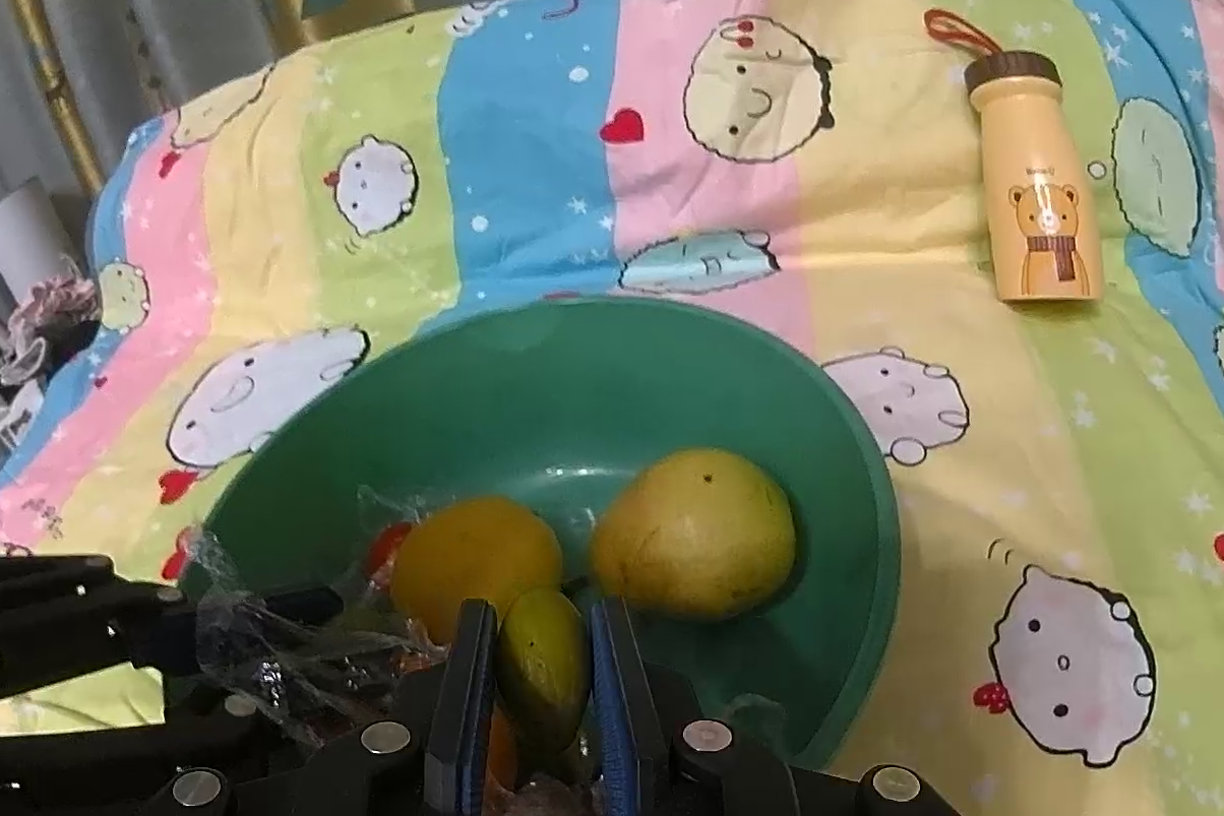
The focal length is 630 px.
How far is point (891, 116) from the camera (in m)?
0.29
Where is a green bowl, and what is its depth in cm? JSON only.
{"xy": [542, 405], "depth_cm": 24.6}
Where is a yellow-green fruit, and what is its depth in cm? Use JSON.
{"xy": [694, 539], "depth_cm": 17.4}
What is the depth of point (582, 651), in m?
0.11
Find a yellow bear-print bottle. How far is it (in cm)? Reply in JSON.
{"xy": [1039, 199], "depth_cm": 22.5}
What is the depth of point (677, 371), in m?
0.21
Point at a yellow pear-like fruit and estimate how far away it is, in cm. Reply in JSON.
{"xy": [485, 548], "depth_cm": 19.2}
